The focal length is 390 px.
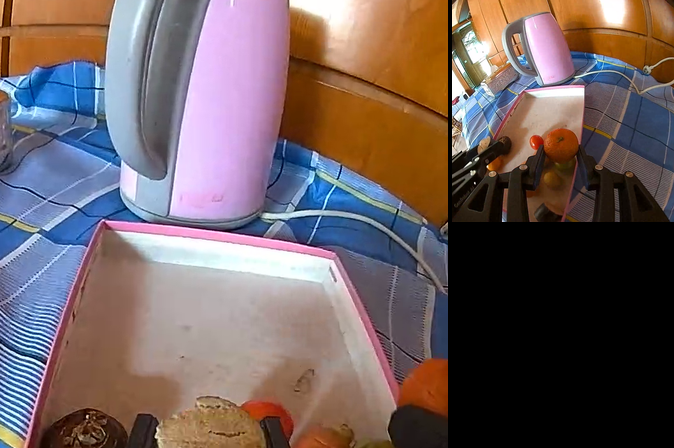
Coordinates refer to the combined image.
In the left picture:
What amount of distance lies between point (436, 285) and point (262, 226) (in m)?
0.203

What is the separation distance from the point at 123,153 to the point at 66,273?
3.81 inches

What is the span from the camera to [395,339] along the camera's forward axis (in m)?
0.282

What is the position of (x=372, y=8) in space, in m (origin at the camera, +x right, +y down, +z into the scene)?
(0.181, -0.280, 0.411)

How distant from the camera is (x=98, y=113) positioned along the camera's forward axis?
57.2cm

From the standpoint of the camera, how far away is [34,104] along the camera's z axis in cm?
59.9

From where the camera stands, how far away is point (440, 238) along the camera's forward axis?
0.472 m

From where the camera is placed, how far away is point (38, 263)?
277 millimetres

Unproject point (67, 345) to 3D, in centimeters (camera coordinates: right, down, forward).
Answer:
(-8.4, 6.2, 19.1)

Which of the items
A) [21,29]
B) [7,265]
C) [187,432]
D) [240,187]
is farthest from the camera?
[21,29]

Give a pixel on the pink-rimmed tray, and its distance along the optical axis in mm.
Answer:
[209, 238], 295 mm

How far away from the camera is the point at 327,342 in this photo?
0.257m

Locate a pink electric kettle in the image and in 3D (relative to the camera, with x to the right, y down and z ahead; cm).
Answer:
[202, 89], at (-1.5, -10.3, 28.6)

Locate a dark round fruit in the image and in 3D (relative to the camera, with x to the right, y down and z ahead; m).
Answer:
[84,442], at (-0.059, 0.089, 0.138)

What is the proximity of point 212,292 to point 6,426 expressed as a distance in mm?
166

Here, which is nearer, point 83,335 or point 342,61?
point 83,335

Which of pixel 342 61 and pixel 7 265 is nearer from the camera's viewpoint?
pixel 7 265

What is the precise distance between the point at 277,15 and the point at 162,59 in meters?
0.101

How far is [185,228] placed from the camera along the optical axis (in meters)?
0.294

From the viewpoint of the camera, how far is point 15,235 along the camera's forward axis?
1.009 feet
